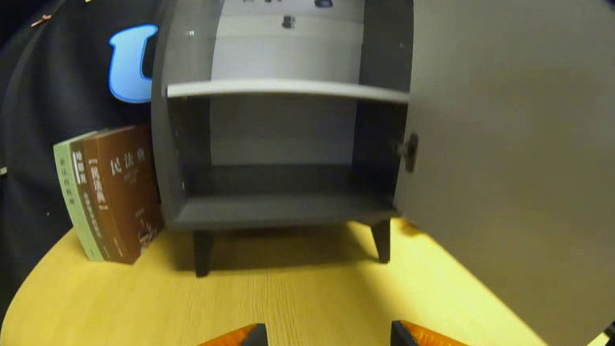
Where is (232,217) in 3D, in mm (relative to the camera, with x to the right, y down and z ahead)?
(-104, 67, 333)

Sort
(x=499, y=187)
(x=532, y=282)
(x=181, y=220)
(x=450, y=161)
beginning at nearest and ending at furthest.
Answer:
(x=532, y=282)
(x=499, y=187)
(x=450, y=161)
(x=181, y=220)

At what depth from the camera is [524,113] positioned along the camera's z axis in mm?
159

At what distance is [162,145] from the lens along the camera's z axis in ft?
0.991

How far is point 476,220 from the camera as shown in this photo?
0.708 feet

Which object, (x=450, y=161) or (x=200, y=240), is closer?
(x=450, y=161)

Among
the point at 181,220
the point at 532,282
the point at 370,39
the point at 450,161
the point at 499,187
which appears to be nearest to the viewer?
the point at 532,282

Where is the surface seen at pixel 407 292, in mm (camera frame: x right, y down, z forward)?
(161, 213, 345)

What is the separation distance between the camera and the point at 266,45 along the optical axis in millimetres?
544

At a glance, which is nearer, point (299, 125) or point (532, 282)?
point (532, 282)

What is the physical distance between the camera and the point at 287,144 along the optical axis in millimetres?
614

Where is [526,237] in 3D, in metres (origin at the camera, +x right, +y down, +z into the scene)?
(0.188, 0.055, 0.152)

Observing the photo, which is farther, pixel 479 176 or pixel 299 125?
pixel 299 125

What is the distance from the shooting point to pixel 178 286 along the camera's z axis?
1.130ft

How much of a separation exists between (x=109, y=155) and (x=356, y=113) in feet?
1.799

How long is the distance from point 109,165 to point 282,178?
337 millimetres

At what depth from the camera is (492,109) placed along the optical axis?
0.643ft

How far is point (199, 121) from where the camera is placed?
0.475 meters

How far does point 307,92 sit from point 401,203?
224 millimetres

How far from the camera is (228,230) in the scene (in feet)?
1.735

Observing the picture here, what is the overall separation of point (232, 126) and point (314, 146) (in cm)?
20.5

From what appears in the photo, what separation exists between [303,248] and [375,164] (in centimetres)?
23.9

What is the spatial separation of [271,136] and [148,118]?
0.398m
